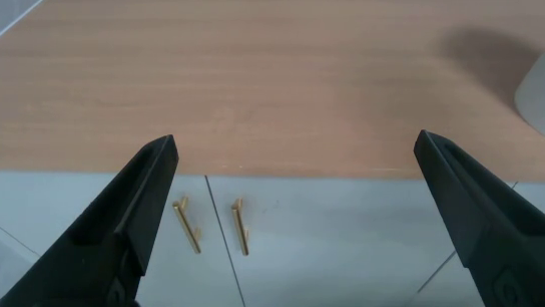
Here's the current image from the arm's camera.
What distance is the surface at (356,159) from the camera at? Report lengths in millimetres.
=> 390
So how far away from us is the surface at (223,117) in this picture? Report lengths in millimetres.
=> 440
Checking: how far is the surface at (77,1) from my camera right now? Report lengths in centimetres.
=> 69.3
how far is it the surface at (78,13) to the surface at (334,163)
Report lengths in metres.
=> 0.610
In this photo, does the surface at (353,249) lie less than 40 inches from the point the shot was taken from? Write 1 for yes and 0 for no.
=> 1
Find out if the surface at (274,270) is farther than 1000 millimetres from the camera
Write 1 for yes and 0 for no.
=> 0
